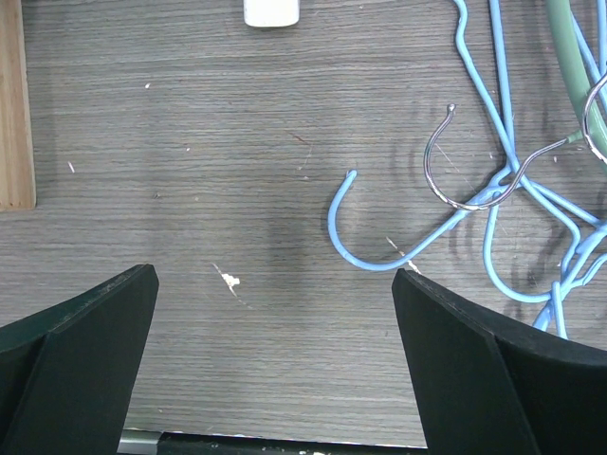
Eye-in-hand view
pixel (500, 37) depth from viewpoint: 22.9 cm
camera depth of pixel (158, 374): 25.2 cm
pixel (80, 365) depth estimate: 9.1 cm
